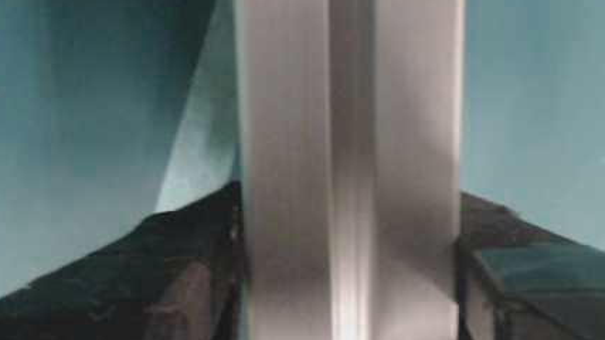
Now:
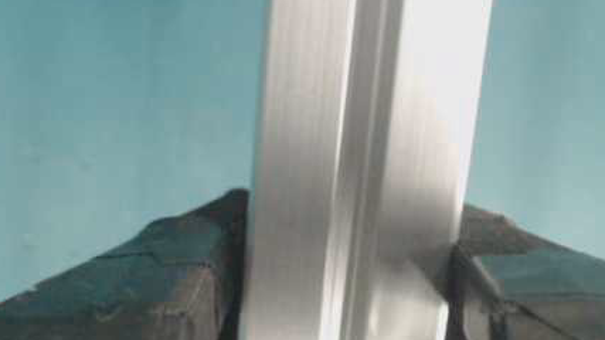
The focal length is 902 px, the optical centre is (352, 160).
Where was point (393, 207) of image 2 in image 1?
moved
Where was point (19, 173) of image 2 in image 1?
out of view
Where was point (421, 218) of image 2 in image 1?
moved
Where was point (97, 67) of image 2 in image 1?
out of view
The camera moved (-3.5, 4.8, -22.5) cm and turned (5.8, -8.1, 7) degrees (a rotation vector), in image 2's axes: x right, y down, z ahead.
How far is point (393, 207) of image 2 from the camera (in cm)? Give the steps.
Match in image 1: it moved, so can't triangulate
Depth by eye ~ 12.5 cm
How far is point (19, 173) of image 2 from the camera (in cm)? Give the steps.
Match in image 1: out of view, so can't triangulate
Depth by eye ~ 37.9 cm
